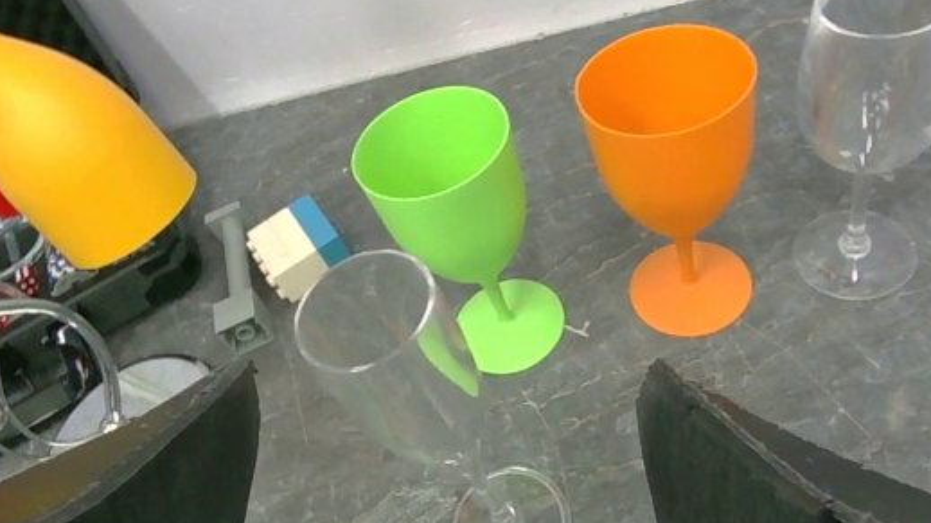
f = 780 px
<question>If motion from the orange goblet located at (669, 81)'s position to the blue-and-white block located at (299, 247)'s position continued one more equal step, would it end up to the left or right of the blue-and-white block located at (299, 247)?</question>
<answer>Left</answer>
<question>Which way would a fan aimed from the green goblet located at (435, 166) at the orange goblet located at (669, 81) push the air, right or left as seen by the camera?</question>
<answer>Right</answer>
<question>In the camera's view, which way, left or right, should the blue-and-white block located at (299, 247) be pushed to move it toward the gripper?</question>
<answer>Right</answer>
